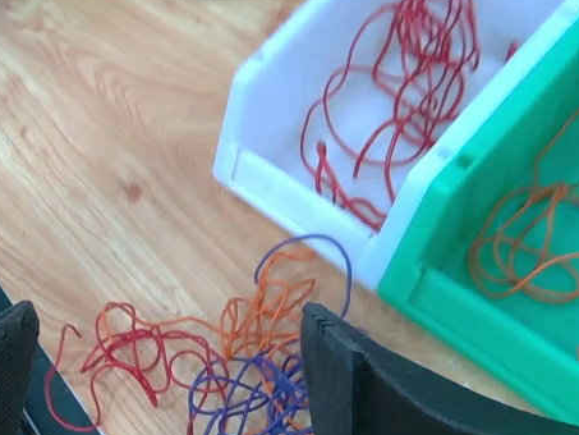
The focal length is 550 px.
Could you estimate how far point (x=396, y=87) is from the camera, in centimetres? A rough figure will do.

Depth: 37 cm.

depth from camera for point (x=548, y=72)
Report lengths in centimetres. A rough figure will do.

Looks like 26 cm.

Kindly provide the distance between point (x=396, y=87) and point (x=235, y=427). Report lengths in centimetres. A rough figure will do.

My estimate is 23 cm.

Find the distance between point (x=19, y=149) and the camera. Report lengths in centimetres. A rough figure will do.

Around 42 cm.

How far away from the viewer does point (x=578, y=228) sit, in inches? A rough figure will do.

12 in.

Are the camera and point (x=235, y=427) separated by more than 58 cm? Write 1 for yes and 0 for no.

0

